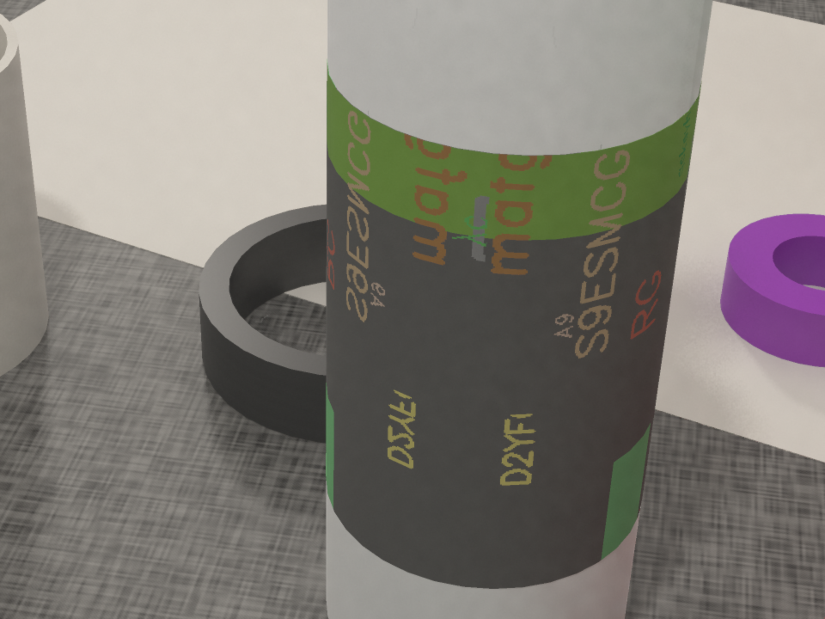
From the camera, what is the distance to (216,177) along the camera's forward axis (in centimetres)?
59.7

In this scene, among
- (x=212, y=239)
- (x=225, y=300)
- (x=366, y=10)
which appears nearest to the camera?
(x=366, y=10)

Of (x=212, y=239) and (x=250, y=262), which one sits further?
(x=212, y=239)

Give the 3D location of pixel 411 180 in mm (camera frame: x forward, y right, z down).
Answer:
(320, 0, -25)

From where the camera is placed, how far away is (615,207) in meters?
0.322

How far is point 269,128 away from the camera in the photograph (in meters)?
0.628

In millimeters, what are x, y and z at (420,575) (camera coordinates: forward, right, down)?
(375, 2, 60)

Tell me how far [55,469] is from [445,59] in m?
0.211

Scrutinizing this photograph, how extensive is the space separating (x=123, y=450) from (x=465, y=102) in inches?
8.00

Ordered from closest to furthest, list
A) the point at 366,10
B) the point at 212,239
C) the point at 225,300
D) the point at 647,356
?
the point at 366,10
the point at 647,356
the point at 225,300
the point at 212,239

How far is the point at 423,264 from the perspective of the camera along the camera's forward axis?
32.9cm

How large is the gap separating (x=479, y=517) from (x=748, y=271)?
0.633 ft

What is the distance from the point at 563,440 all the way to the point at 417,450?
0.102 feet

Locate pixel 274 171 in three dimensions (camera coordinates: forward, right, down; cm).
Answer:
(60.1, -5.0, -5.0)

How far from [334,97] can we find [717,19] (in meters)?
0.424

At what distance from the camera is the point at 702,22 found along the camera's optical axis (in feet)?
1.043

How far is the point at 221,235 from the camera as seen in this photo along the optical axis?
0.565m

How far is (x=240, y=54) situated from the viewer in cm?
67.9

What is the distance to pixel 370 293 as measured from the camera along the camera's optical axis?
1.123 feet

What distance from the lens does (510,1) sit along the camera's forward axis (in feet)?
0.962

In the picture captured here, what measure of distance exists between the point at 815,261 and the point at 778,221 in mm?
18

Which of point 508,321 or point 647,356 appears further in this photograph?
point 647,356

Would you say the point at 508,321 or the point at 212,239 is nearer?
the point at 508,321
